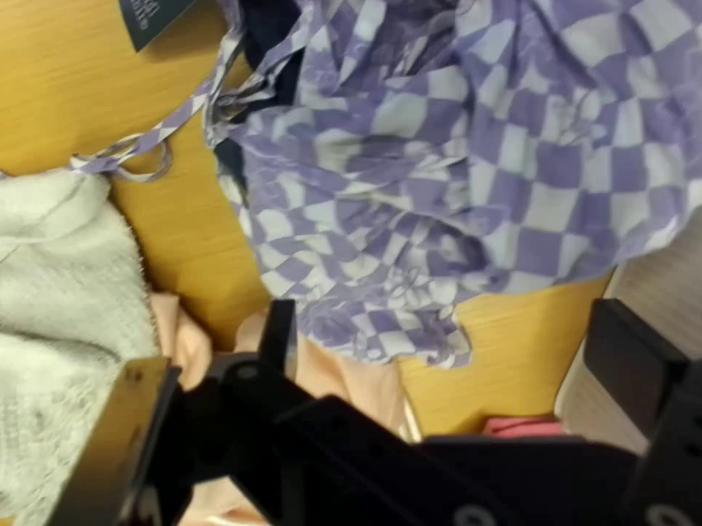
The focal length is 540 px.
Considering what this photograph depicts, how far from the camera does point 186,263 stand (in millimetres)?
325

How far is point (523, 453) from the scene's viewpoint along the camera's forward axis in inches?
3.54

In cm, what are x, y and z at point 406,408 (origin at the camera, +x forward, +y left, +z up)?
(34.8, -3.6, -9.5)

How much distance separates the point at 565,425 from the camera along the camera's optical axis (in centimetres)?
33.9

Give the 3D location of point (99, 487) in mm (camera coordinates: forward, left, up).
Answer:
(78, 37, -33)

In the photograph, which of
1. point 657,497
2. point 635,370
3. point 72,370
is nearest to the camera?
point 657,497

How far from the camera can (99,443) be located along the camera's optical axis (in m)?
0.09

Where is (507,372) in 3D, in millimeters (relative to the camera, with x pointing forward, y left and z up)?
(343, -100, -70)

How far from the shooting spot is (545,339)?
1.100ft

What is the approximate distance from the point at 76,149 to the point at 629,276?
323 millimetres

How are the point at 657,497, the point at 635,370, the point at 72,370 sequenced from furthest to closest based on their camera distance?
the point at 72,370 > the point at 635,370 > the point at 657,497

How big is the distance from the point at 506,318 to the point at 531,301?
0.02 meters

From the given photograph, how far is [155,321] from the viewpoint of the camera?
30.1 cm

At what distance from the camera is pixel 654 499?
0.07 m

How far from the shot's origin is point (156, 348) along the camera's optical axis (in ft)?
0.98

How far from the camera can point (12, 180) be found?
0.30 metres

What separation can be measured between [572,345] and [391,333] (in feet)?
0.43

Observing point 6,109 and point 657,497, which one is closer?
point 657,497

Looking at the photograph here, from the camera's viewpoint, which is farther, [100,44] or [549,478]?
[100,44]

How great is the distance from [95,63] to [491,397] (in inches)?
12.10

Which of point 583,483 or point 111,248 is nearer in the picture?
point 583,483

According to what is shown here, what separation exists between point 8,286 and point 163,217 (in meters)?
0.09

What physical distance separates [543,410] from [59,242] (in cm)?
31.5
